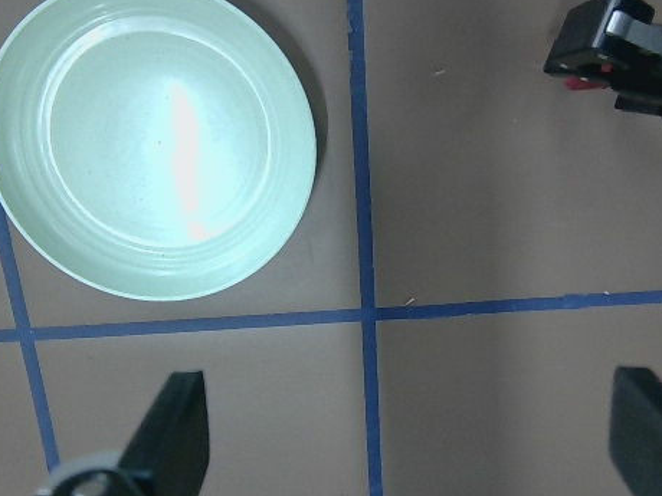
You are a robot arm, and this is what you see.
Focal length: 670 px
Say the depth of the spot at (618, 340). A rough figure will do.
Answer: about 19 inches
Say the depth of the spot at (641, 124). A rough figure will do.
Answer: about 17 inches
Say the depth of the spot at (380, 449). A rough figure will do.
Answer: about 20 inches
